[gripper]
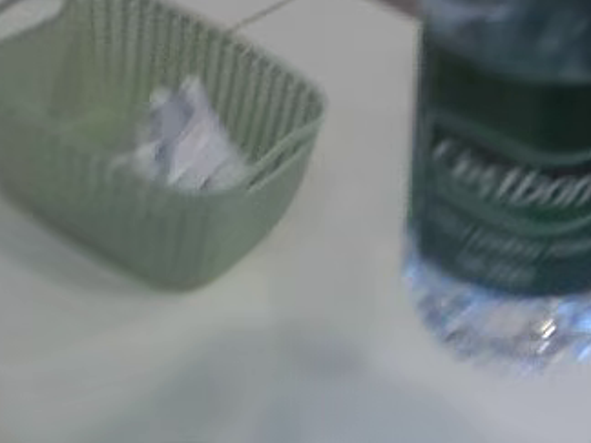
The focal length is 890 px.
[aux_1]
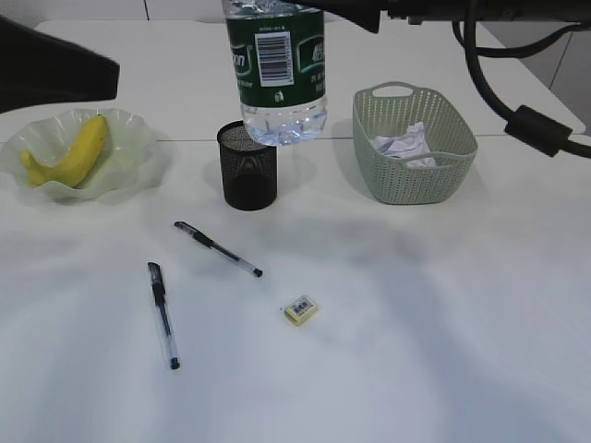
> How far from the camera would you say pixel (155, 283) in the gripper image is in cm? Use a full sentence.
Relative to the camera, pixel (155, 283) in the gripper image sits at a depth of 58 cm.
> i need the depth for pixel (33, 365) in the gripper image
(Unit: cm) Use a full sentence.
The distance from the camera to pixel (33, 365) in the gripper image is 52 cm.
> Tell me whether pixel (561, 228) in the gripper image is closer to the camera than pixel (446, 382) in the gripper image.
Yes.
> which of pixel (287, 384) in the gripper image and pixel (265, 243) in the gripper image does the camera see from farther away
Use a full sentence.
Of the pair pixel (287, 384) in the gripper image and pixel (265, 243) in the gripper image, the one farther out is pixel (265, 243) in the gripper image.
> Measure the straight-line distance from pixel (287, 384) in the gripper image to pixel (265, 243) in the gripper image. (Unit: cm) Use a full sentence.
In the real scene, pixel (287, 384) in the gripper image and pixel (265, 243) in the gripper image are separated by 12 cm, point to point.
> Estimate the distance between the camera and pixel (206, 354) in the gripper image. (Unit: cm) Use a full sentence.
The camera is separated from pixel (206, 354) in the gripper image by 55 cm.
